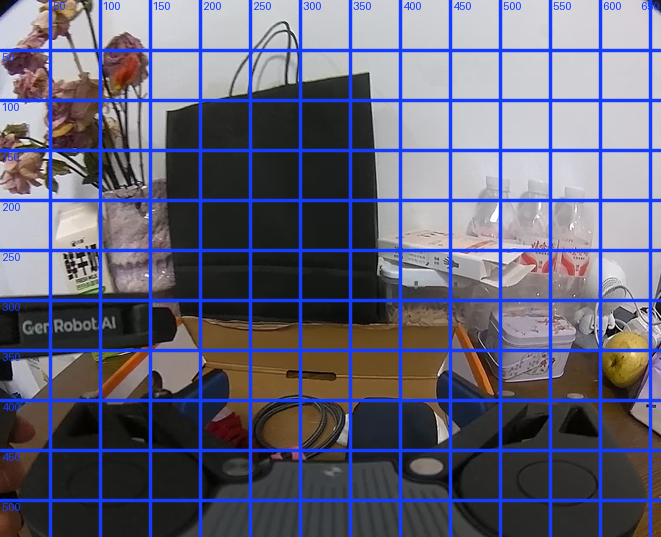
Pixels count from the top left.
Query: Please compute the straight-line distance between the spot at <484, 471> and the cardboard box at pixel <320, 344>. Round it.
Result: I'd say 30 centimetres.
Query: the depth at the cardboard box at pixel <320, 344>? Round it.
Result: Its depth is about 34 centimetres.
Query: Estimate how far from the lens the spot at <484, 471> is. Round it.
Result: Looks like 5 centimetres.
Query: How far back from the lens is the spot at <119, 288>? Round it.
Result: I'd say 38 centimetres.
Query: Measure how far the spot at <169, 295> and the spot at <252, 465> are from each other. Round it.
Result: Close to 40 centimetres.
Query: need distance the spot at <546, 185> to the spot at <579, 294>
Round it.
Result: 16 centimetres
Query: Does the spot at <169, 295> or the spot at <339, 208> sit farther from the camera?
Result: I'd go with the spot at <169, 295>.
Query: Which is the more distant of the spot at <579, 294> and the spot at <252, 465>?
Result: The spot at <579, 294>, it's more distant.
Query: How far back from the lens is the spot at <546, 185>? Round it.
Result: The camera is 34 centimetres from the spot at <546, 185>.
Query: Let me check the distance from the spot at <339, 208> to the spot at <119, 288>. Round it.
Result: Best guess: 32 centimetres.
